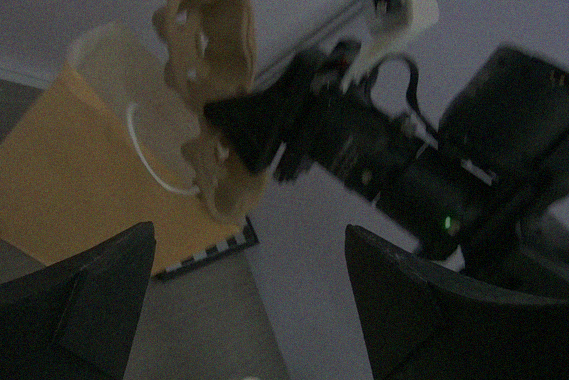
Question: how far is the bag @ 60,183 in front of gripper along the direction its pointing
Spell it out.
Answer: Six inches.

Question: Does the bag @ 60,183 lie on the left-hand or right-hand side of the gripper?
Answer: Left.

